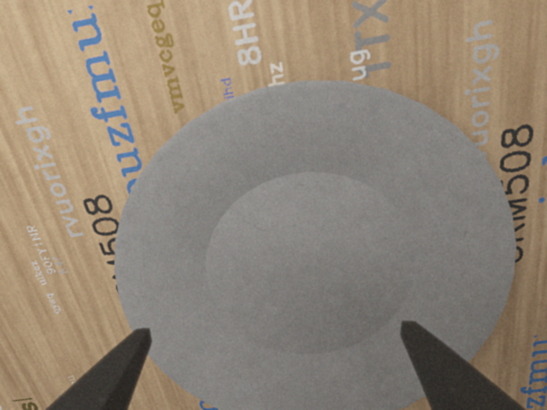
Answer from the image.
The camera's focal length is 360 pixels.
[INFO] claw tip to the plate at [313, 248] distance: 0.094 meters
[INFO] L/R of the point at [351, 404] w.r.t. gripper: right
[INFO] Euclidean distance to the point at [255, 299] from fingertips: 0.105 meters
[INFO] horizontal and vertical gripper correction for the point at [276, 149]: right 0.002 meters and up 0.033 meters
